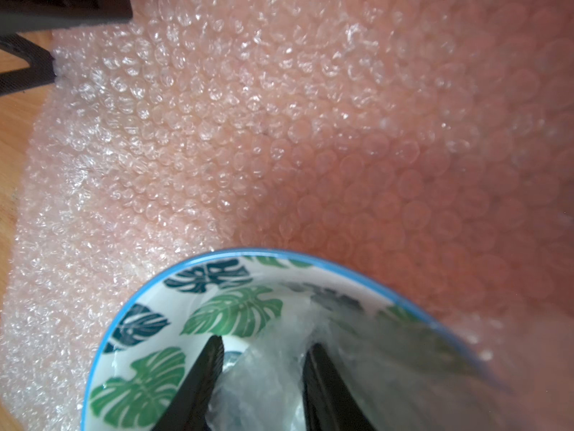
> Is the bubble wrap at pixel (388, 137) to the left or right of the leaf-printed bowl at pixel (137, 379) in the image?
Right.
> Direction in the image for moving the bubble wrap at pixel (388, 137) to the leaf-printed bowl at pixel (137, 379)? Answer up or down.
Down.
